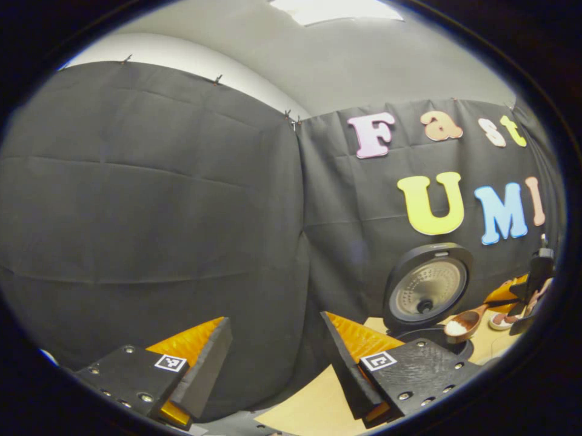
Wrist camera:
Which object, the rice cooker at column 427, row 290 or the spot at pixel column 293, row 221, has more distance to the camera?
Answer: spot at pixel column 293, row 221
Which object, the spot at pixel column 217, row 208 or the spot at pixel column 376, row 94, has more distance to the camera?
Answer: spot at pixel column 376, row 94
Which object, the spot at pixel column 316, row 301 or the spot at pixel column 209, row 295, has more distance to the camera?
Answer: spot at pixel column 316, row 301
Estimate depth: the spot at pixel column 194, row 225. In mm, please. No need to be exact. Just the number.
Answer: 633
Please report the distance between the lens and the spot at pixel column 172, row 217. In mm, please. No need to be exact. Just the number.
Answer: 570
